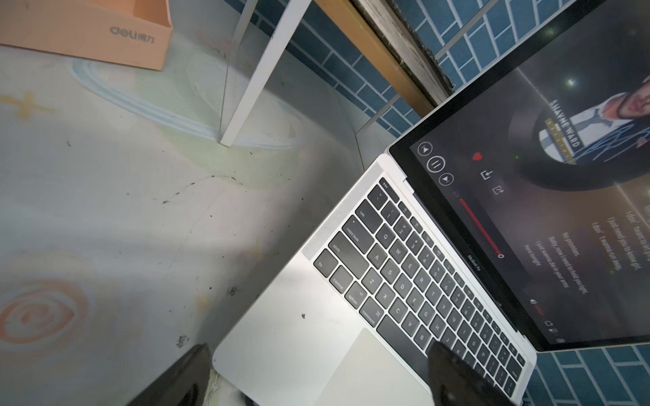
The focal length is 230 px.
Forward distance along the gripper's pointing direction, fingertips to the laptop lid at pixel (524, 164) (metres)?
roughly 0.125 metres
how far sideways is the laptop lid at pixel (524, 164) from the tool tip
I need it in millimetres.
172 millimetres right
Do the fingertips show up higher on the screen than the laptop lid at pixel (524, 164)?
no
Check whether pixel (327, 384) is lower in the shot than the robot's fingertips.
yes
